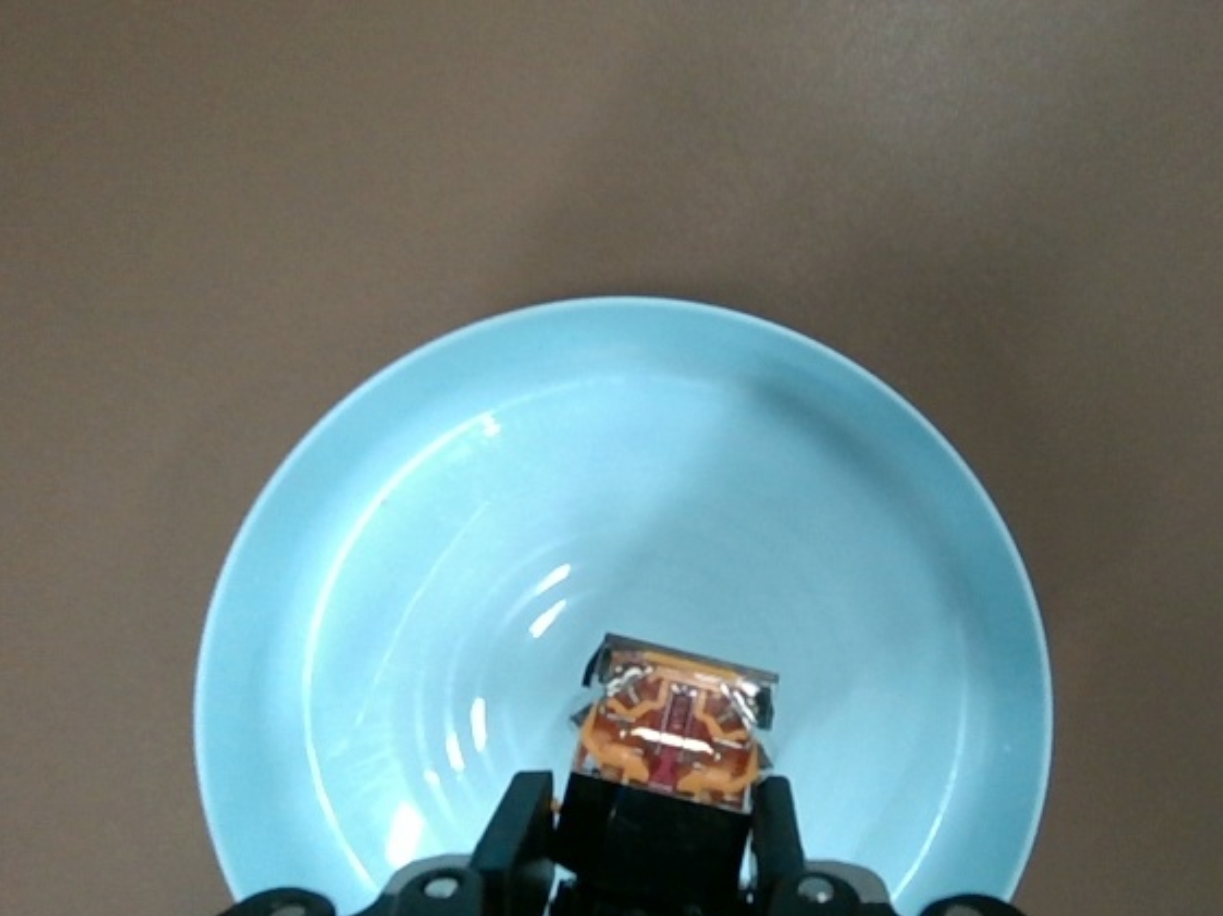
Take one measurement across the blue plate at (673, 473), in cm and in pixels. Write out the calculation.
True span ≈ 17.6 cm
Edges: (212, 607), (1034, 607)
Span in pixels = 1034 − 212 = 822 px
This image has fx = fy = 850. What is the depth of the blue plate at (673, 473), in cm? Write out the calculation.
Depth = focal length × true span ÷ span in pixels = 850 × 17.6 ÷ 822 = 18.2 cm
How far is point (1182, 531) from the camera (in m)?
0.20
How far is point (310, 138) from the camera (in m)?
0.19
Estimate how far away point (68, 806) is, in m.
0.20
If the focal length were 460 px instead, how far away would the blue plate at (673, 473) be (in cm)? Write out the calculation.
Depth = focal length × true span ÷ span in pixels = 460 × 17.6 ÷ 822 = 9.8 cm
